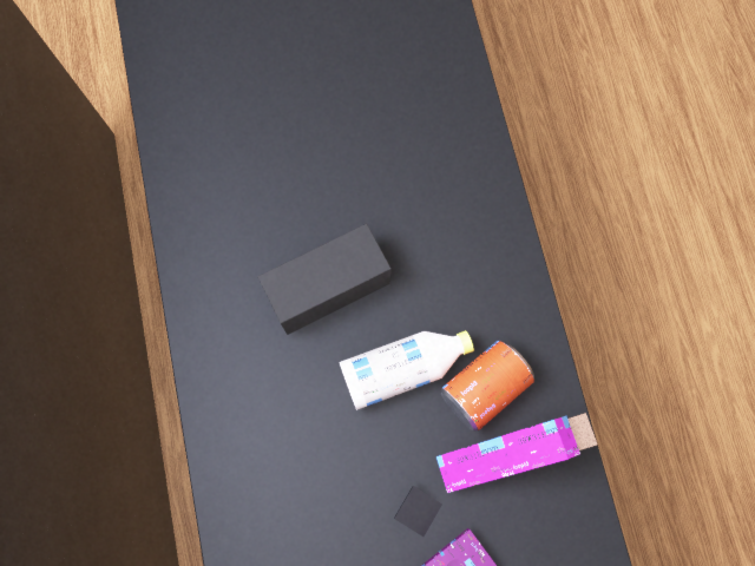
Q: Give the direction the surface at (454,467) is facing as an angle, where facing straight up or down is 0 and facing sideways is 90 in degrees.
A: 41
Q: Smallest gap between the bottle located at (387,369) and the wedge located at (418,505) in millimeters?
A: 120
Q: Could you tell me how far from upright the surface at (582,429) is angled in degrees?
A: 90
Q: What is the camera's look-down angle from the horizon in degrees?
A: 76
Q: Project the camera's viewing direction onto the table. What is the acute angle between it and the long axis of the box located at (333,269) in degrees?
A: 62
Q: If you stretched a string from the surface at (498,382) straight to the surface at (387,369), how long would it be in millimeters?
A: 146
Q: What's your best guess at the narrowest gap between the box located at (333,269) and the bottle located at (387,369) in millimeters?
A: 74
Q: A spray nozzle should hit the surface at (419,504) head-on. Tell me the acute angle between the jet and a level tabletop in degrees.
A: 65
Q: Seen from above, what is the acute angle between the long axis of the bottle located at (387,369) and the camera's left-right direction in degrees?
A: 20
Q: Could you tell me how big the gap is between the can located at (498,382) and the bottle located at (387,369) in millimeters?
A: 10
